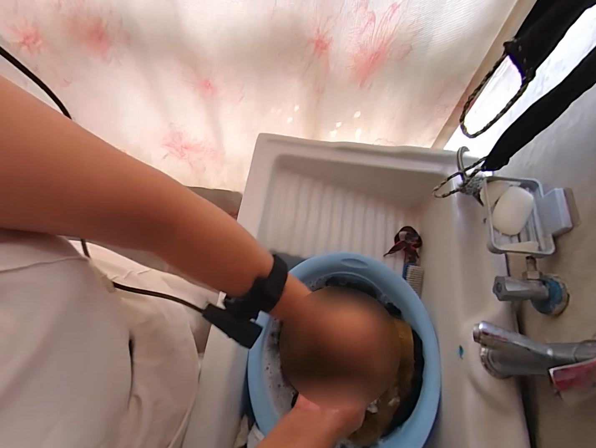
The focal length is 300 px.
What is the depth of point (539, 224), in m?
0.419
